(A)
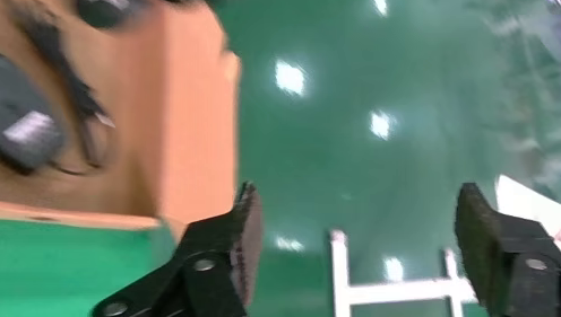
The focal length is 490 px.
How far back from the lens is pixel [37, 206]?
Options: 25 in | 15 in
15 in
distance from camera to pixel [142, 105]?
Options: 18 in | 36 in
18 in
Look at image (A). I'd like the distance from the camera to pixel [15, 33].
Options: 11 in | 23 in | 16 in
16 in
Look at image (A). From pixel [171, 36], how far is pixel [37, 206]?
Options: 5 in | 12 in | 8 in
8 in
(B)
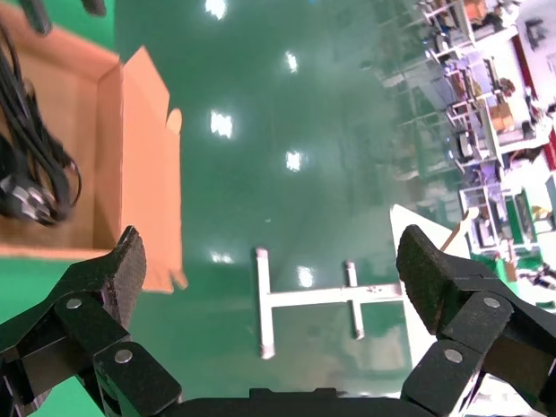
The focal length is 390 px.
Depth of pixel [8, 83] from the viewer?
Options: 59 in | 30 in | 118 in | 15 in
15 in
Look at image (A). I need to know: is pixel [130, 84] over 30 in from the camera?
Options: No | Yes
No
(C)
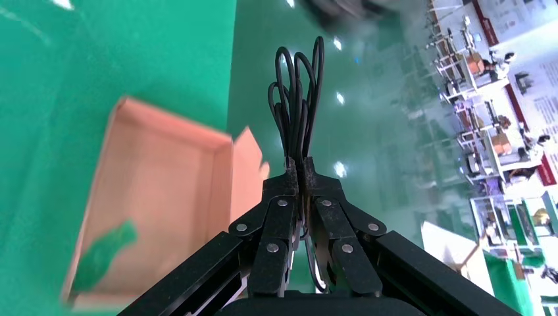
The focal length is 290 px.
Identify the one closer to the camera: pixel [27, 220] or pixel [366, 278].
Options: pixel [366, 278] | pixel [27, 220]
pixel [366, 278]
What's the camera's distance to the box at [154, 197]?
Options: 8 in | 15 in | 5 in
15 in
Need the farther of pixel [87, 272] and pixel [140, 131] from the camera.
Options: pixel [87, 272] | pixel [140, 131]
pixel [140, 131]
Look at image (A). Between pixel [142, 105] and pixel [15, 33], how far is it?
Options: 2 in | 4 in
4 in
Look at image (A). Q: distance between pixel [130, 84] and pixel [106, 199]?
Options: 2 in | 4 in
4 in
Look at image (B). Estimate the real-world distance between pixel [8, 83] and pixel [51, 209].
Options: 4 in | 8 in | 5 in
5 in
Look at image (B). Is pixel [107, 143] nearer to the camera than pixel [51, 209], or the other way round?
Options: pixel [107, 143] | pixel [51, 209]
pixel [51, 209]
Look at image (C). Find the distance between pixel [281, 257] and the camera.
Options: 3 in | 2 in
3 in
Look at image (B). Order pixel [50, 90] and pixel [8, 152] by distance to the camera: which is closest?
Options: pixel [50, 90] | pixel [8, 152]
pixel [8, 152]
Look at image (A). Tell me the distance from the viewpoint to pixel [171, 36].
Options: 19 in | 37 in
19 in
